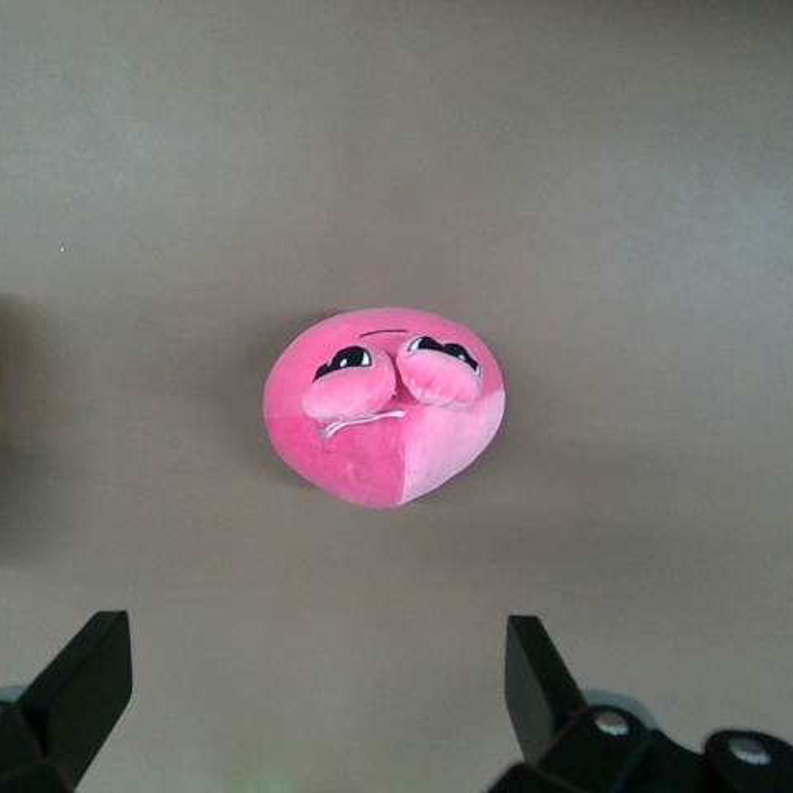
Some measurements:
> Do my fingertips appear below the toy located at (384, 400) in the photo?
Yes.
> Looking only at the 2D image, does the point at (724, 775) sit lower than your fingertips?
Yes.
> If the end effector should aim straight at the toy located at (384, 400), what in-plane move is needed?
Right: 2.3 cm, up: 3.2 cm.
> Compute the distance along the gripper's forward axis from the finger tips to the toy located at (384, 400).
Approx. 23.1 cm.
